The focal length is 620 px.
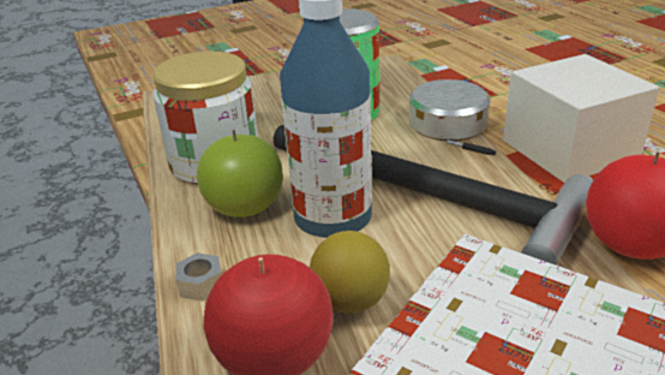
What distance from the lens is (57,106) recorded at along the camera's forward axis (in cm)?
243.6

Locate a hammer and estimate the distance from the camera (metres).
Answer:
(490, 200), 0.510 metres

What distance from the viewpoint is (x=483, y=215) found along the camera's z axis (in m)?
0.526

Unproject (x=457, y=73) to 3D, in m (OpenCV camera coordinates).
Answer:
(0.160, -0.144, 0.782)

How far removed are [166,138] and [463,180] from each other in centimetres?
27.1

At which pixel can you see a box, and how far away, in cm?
[577,114], 52.3 cm

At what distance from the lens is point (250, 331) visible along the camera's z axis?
34.7cm

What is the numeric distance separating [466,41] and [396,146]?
1.050 ft

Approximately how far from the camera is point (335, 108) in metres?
0.447

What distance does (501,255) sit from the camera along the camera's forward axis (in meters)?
0.454

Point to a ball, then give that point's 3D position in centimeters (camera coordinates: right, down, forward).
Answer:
[352, 271], at (1.3, 5.4, 40.3)

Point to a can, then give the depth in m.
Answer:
(449,109), 0.619 m

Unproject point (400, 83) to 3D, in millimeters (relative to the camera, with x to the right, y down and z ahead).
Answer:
(84, -128, 764)

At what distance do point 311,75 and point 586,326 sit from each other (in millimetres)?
249

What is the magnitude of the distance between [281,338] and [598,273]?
0.831 feet

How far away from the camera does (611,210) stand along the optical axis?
44.2 centimetres

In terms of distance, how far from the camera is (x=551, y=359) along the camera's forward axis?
37.1 centimetres

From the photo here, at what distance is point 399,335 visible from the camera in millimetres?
393
